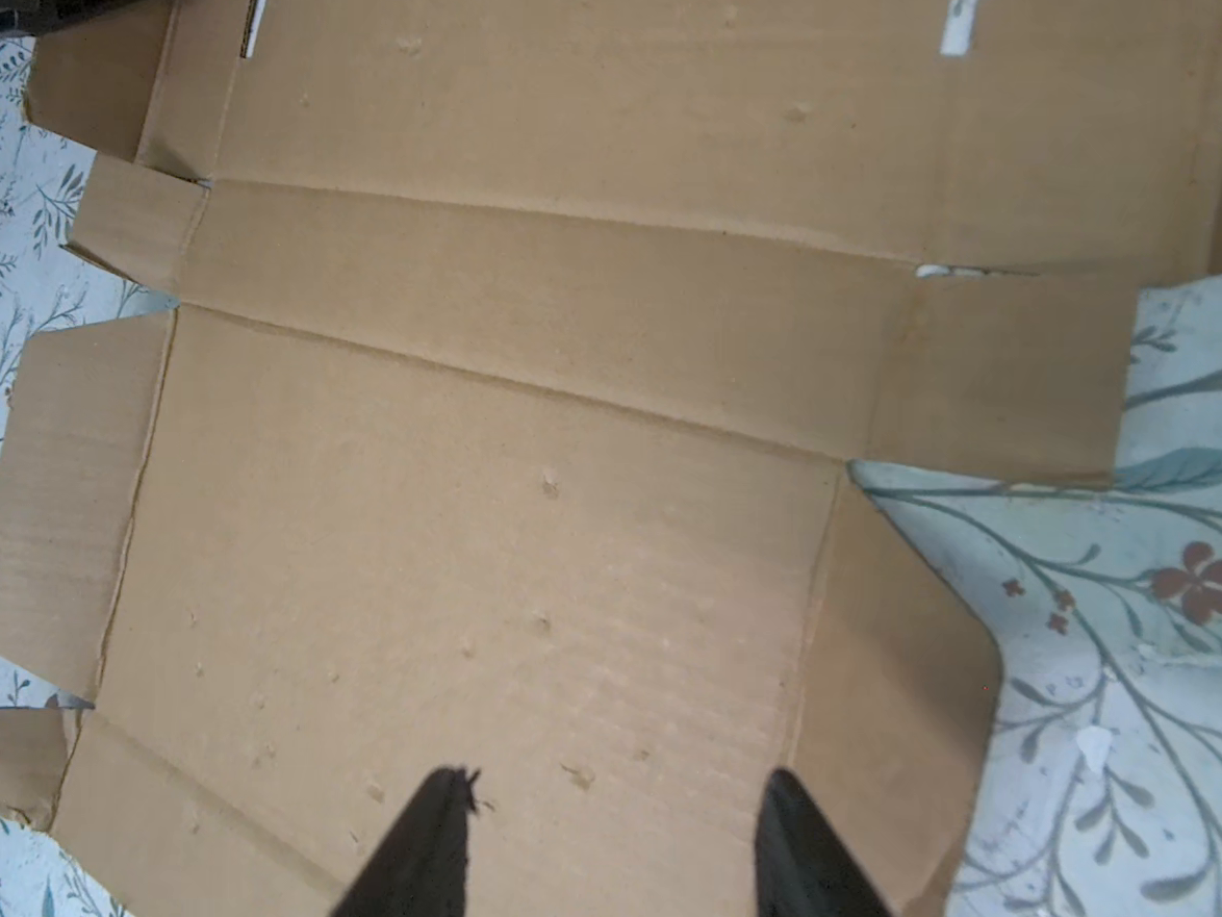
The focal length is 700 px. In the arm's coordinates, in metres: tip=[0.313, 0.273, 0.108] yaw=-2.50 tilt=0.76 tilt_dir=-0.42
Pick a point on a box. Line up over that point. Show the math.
Box: at (435, 504)
Spot straight below the gripper: (760, 682)
Gap right in the picture: about -0.103 m
Gap up in the picture: about 0.044 m
Picture right, in the arm's axes = (cos(yaw), sin(yaw)) = (cos(-2.50), sin(-2.50)) = (-0.801, -0.598)
Picture up, in the arm's axes = (-sin(yaw), cos(yaw)) = (0.598, -0.801)
Move = gap right * picture right + gap up * picture up = -0.103 * (-0.801, -0.598) + 0.044 * (0.598, -0.801) = (0.109, 0.026) m
New position = tip + move = (0.313, 0.273) + (0.109, 0.026) = (0.422, 0.299) m
Length of the move = sqrt(0.109^2 + 0.026^2) = 0.112 m
Lined up before the move (within 0.02 m)? 0.112 >= 0.02, so no
